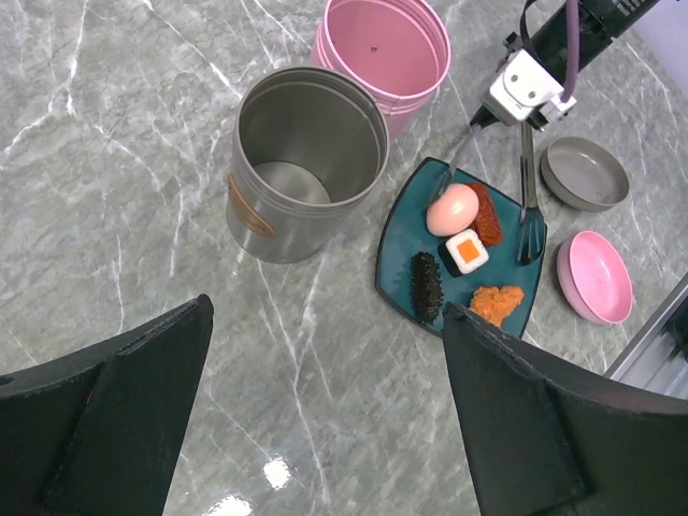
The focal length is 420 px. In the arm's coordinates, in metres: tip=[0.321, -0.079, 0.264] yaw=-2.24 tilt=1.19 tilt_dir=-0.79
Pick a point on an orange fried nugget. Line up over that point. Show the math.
Orange fried nugget: at (492, 303)
Spot straight below the gripper: (259, 355)
Error right in the picture: about 0.226 m
Error up in the picture: about 0.055 m
Picture right, in the arm's axes = (cos(yaw), sin(yaw)) = (cos(-2.24), sin(-2.24)) = (-0.620, -0.784)
Picture up, in the arm's axes = (-sin(yaw), cos(yaw)) = (0.784, -0.620)
Move = error right * picture right + error up * picture up = 0.226 * (-0.620, -0.784) + 0.055 * (0.784, -0.620) = (-0.097, -0.211) m
New position = tip + move = (0.321, -0.079) + (-0.097, -0.211) = (0.224, -0.290) m
Length of the move = sqrt((-0.097)^2 + (-0.211)^2) = 0.232 m
Lined up already (within 0.02 m)? 0.232 >= 0.02, so no
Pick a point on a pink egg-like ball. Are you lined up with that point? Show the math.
Pink egg-like ball: at (453, 212)
Spot straight below the gripper: (259, 355)
Error right in the picture: about 0.179 m
Error up in the picture: about 0.144 m
Picture right, in the arm's axes = (cos(yaw), sin(yaw)) = (cos(-2.24), sin(-2.24)) = (-0.620, -0.784)
Picture up, in the arm's axes = (-sin(yaw), cos(yaw)) = (0.784, -0.620)
Move = error right * picture right + error up * picture up = 0.179 * (-0.620, -0.784) + 0.144 * (0.784, -0.620) = (0.002, -0.230) m
New position = tip + move = (0.321, -0.079) + (0.002, -0.230) = (0.323, -0.309) m
Length of the move = sqrt(0.002^2 + (-0.230)^2) = 0.230 m
Lined up (within 0.02 m)? 0.230 >= 0.02, so no
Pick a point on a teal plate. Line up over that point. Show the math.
Teal plate: at (406, 237)
Spot straight below the gripper: (259, 355)
Error right in the picture: about 0.141 m
Error up in the picture: about 0.123 m
Picture right, in the arm's axes = (cos(yaw), sin(yaw)) = (cos(-2.24), sin(-2.24)) = (-0.620, -0.784)
Picture up, in the arm's axes = (-sin(yaw), cos(yaw)) = (0.784, -0.620)
Move = error right * picture right + error up * picture up = 0.141 * (-0.620, -0.784) + 0.123 * (0.784, -0.620) = (0.009, -0.187) m
New position = tip + move = (0.321, -0.079) + (0.009, -0.187) = (0.330, -0.266) m
Length of the move = sqrt(0.009^2 + (-0.187)^2) = 0.187 m
Lined up already (within 0.02 m)? 0.187 >= 0.02, so no
